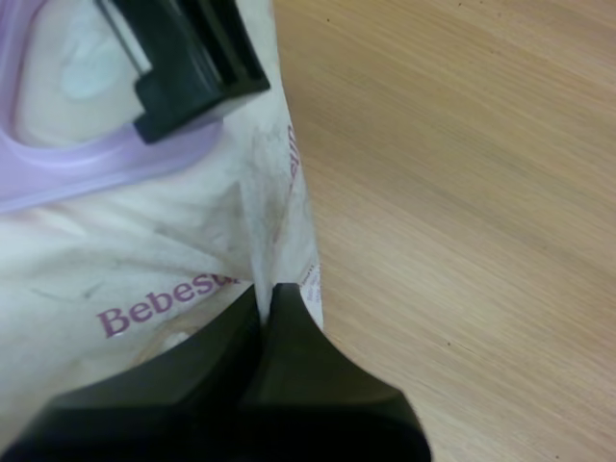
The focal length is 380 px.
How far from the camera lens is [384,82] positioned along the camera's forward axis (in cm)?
23.1

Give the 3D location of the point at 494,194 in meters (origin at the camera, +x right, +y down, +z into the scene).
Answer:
(0.096, -0.019, 0.200)

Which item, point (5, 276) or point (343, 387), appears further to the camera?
point (5, 276)

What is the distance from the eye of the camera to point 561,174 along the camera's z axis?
21.5 cm

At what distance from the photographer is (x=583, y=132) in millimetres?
236

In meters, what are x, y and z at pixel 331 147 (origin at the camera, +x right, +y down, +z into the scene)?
(0.009, -0.044, 0.199)

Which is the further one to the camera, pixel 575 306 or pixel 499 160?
pixel 499 160

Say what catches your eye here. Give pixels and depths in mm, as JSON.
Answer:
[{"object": "pack", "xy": [145, 261], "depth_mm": 155}]

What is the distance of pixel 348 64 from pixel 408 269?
0.456 feet

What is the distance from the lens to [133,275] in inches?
6.01

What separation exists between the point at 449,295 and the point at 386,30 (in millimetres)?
191

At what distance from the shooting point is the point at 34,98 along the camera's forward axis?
197 mm

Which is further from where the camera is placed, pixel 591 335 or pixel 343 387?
pixel 591 335

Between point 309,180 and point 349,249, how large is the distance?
0.04 meters

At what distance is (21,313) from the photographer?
143 mm

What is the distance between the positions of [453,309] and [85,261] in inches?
6.23

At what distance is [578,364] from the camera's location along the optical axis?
16.2cm

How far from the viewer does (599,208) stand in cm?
20.7
